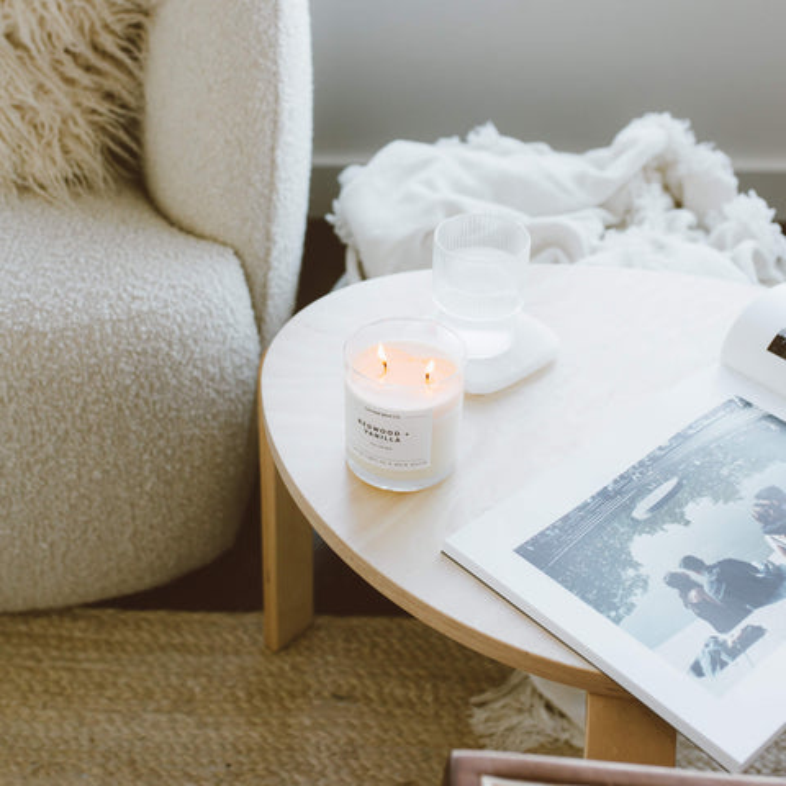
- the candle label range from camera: 37.1 in
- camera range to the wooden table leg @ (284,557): 49.6 in
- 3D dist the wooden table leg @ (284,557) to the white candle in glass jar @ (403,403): 14.4 in
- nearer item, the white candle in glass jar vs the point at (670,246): the white candle in glass jar
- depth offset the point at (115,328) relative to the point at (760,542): 9.5 in
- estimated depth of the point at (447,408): 37.2 in
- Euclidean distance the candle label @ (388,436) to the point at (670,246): 24.8 in
